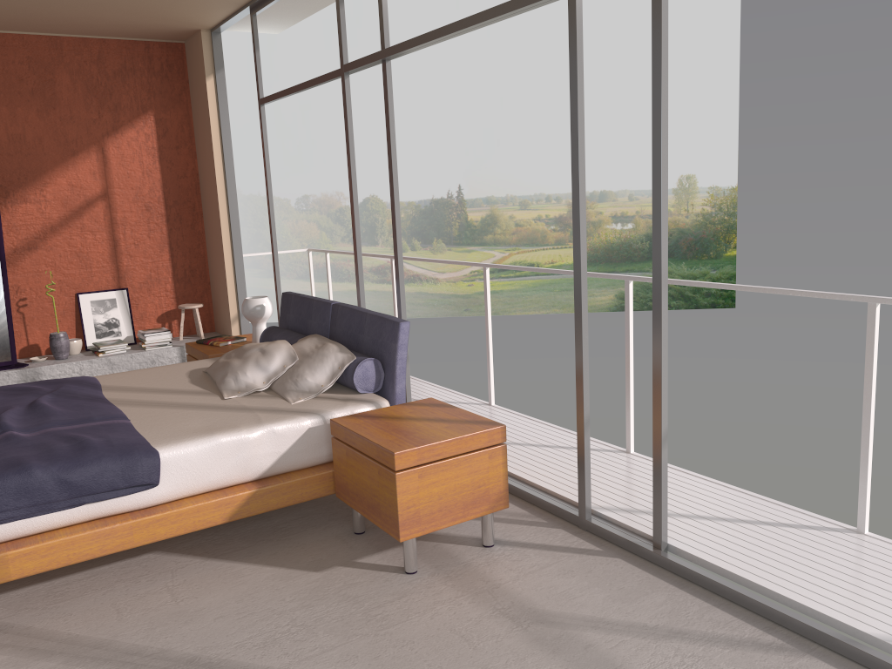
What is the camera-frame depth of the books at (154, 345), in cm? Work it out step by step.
Edge pixels: (141, 346), (172, 344)
Physical size across the view ≈ 29.9 cm
Apparent size = √((172 − 141)² + (346 − 344)²) = 31 px
Focal length ≈ 770 px
Distance = focal length × physical size / apparent size = 770 × 29.9 / 31 = 742.7 cm
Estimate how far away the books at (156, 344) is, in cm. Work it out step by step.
Edge pixels: (141, 346), (172, 343)
Physical size across the view ≈ 29.4 cm
Apparent size = √((172 − 141)² + (346 − 343)²) = 31 px
Distance = focal length × physical size / apparent size = 770 × 29.4 / 31 = 730.3 cm
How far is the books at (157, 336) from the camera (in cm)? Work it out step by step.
Edge pixels: (137, 338), (172, 335)
Physical size across the view ≈ 33.4 cm
Apparent size = √((172 − 137)² + (338 − 335)²) = 35 px
Distance = focal length × physical size / apparent size = 770 × 33.4 / 35 = 734.8 cm
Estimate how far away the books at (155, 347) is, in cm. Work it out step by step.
Edge pixels: (142, 347), (172, 345)
Physical size across the view ≈ 29.2 cm
Apparent size = √((172 − 142)² + (347 − 345)²) = 30 px
Distance = focal length × physical size / apparent size = 770 × 29.2 / 30 = 749.5 cm
